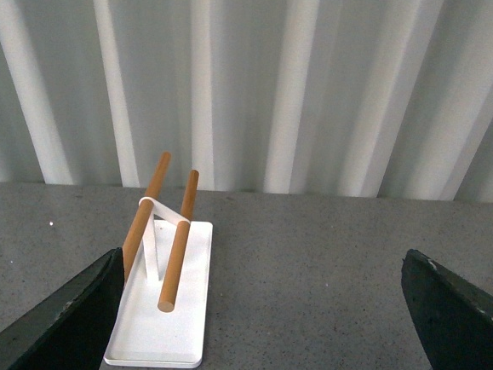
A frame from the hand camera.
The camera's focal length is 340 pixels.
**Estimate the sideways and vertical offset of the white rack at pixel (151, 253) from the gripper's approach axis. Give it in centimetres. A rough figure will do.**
Left by 11 cm, down by 22 cm.

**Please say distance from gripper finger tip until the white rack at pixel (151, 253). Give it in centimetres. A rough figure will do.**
36 cm.

